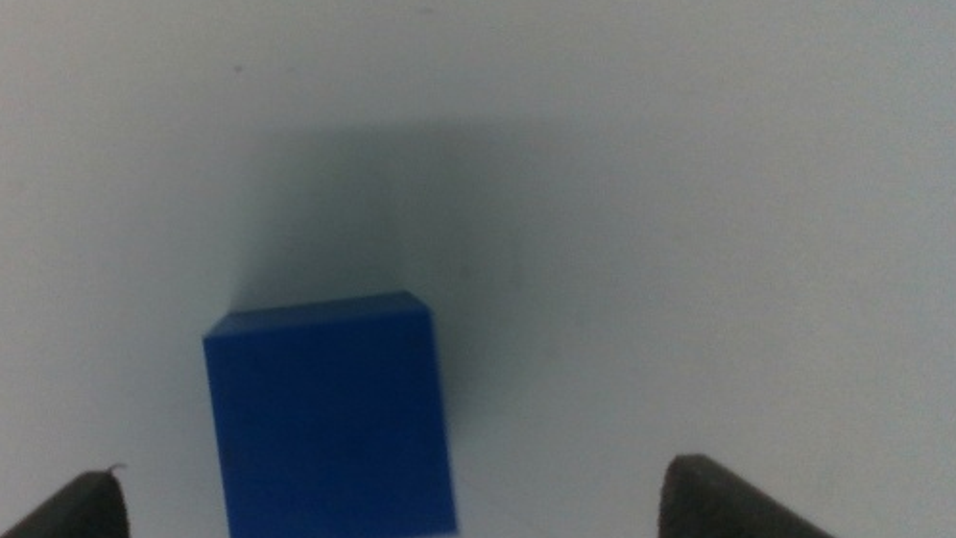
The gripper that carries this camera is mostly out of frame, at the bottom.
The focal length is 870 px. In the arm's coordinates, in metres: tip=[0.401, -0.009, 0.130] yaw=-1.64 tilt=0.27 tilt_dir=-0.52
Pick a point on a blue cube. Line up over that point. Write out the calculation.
Blue cube: at (331, 427)
Spot straight below the gripper: (348, 420)
Gap right in the image ≈ -0.004 m
Gap up in the image ≈ -0.001 m
Image right, in the arm's axes = (cos(yaw), sin(yaw)) = (cos(-1.64), sin(-1.64)) = (-0.069, -0.998)
Image up, in the arm's axes = (-sin(yaw), cos(yaw)) = (0.998, -0.069)
Move = gap right × image right + gap up × image up = -0.004 × (-0.069, -0.998) + (-0.001) × (0.998, -0.069) = (-0.001, 0.004) m
Goal = tip + move = (0.401, -0.009) + (-0.001, 0.004) = (0.400, -0.005) m
Length of the move = √((-0.001)² + 0.004²) = 0.004 m
Lined up already (within 0.02 m)? 0.004 < 0.02, so yes
